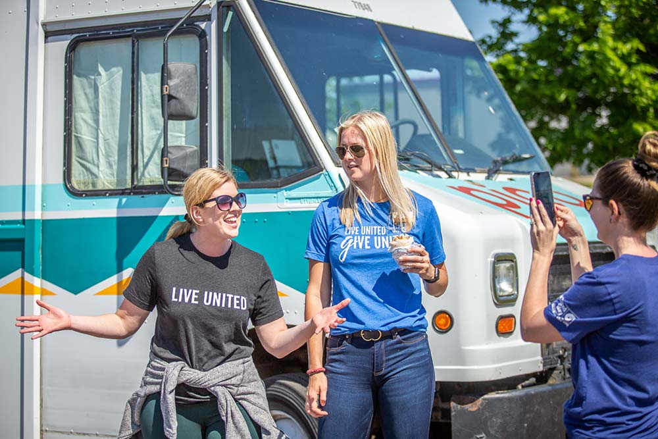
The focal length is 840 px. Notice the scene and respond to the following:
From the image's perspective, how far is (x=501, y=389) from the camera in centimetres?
424

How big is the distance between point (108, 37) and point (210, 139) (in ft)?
3.01

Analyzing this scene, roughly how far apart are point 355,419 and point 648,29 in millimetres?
6110

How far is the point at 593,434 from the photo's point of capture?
103 inches

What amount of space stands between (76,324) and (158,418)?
1.53 feet

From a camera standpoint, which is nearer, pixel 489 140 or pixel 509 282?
pixel 509 282

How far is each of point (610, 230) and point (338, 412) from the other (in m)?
1.20

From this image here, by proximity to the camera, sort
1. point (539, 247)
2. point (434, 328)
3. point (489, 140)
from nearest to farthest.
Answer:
1. point (539, 247)
2. point (434, 328)
3. point (489, 140)

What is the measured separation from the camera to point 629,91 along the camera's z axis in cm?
785

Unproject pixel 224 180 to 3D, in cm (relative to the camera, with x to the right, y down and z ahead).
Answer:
(-40, -15, 325)

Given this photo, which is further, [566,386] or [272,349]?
[566,386]

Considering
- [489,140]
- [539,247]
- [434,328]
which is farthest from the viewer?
[489,140]

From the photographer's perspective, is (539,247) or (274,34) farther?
(274,34)

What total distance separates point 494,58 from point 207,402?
21.4 ft

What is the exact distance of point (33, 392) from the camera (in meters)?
4.76

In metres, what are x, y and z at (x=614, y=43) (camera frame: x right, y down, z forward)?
(2.55, -1.58, 7.55)

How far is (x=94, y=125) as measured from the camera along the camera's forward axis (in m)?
4.81

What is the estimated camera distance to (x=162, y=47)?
461 centimetres

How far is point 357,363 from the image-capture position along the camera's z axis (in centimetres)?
317

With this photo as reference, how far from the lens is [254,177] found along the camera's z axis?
4457mm

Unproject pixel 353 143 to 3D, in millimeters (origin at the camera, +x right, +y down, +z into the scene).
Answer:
(94, -297, 3287)

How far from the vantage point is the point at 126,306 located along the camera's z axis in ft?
10.6

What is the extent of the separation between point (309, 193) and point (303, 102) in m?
0.50
